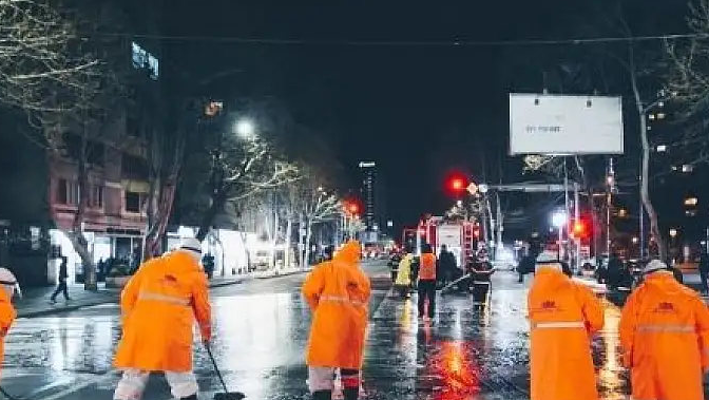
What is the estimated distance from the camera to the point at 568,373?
5.27m

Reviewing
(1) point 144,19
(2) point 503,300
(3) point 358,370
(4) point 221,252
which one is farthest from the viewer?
(4) point 221,252

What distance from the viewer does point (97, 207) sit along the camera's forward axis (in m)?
44.6

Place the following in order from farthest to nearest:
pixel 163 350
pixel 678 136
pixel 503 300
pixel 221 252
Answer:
1. pixel 221 252
2. pixel 678 136
3. pixel 503 300
4. pixel 163 350

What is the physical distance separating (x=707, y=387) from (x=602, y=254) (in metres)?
35.7

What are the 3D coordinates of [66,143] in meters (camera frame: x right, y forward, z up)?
(-14.52, 39.24, 2.84)

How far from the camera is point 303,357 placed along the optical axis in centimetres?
1202

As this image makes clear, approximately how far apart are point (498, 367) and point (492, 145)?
50136mm

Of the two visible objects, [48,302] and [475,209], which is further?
[475,209]

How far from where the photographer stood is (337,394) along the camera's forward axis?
841cm

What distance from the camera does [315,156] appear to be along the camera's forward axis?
218 ft

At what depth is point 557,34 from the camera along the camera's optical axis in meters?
36.2

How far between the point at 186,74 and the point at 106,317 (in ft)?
61.0

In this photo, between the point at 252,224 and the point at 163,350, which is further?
the point at 252,224

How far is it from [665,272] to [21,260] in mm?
35804

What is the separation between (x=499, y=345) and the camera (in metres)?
13.1

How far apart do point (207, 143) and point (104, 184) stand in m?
8.42

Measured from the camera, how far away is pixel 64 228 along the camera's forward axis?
129ft

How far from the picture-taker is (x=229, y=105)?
39311mm

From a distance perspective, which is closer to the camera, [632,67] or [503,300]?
[503,300]

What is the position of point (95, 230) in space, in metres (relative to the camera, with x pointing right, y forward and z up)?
(-14.78, 43.90, -1.82)

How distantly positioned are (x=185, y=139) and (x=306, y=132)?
2810cm

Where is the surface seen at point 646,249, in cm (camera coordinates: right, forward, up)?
(1534, 3687, -259)
